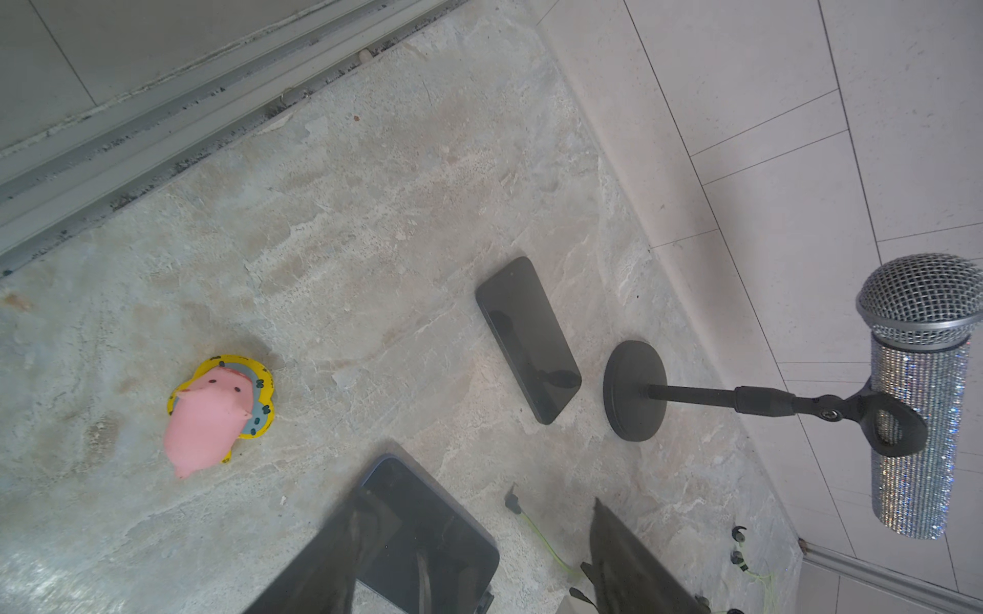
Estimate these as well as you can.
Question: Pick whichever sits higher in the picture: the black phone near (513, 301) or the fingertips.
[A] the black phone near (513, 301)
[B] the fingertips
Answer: A

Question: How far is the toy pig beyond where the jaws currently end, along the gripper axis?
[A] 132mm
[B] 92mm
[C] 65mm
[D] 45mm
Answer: C

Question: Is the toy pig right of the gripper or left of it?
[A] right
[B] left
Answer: B

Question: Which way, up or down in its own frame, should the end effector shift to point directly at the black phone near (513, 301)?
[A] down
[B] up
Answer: A

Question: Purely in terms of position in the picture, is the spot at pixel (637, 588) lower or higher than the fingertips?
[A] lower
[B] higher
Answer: A

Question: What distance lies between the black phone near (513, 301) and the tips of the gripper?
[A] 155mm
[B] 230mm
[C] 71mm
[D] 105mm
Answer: B

